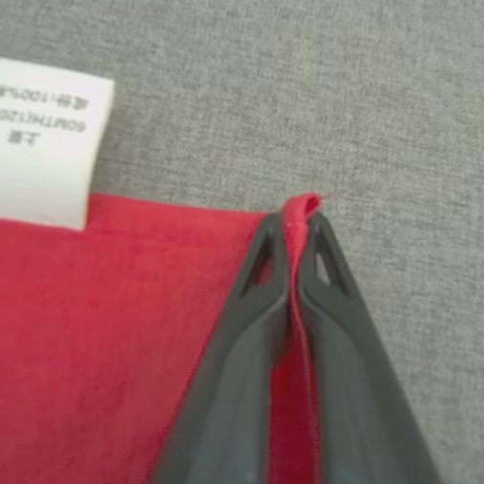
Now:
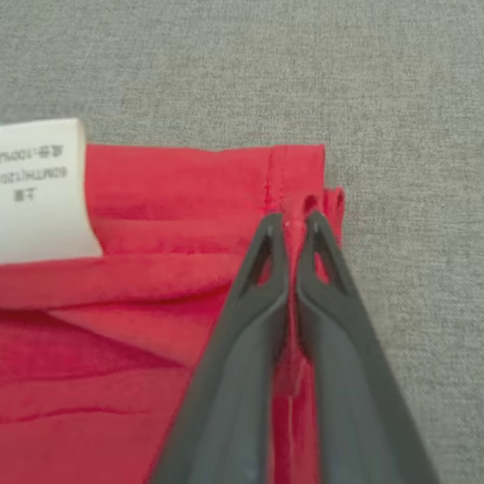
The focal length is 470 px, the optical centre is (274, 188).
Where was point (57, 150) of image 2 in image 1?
moved
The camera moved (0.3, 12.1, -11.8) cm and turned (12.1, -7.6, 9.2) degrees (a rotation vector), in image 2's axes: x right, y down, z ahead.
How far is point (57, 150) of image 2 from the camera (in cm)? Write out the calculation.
Match in image 1: it moved, so can't triangulate
Estimated depth ≈ 10.0 cm
